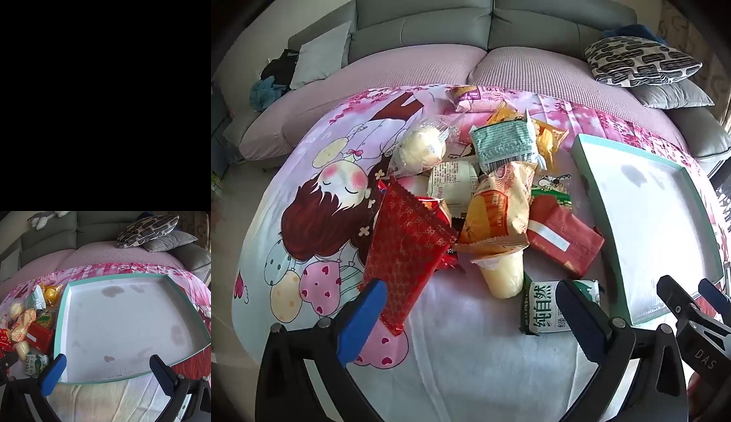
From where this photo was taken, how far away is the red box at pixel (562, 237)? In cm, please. 15
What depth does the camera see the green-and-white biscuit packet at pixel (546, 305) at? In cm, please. 13
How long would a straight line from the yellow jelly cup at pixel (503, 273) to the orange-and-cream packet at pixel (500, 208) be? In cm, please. 5
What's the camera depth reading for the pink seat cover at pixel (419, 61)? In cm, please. 45
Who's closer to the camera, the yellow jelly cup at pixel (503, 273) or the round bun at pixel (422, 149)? yellow jelly cup
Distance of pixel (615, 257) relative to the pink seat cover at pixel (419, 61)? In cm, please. 67
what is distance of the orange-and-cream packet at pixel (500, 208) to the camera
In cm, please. 14
